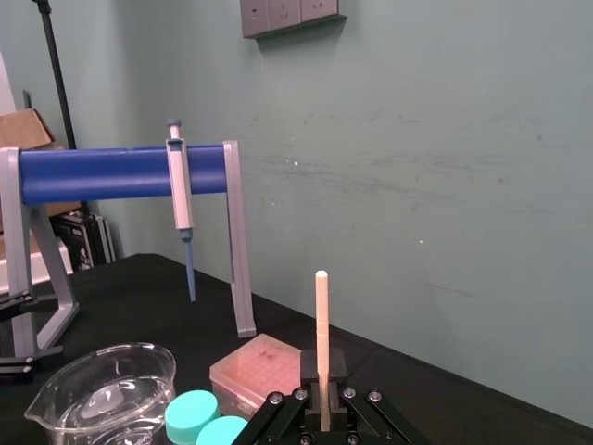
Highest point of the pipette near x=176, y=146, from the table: 28.7 centimetres.
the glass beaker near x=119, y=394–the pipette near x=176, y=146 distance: 30.6 centimetres.
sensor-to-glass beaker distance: 28.8 centimetres.
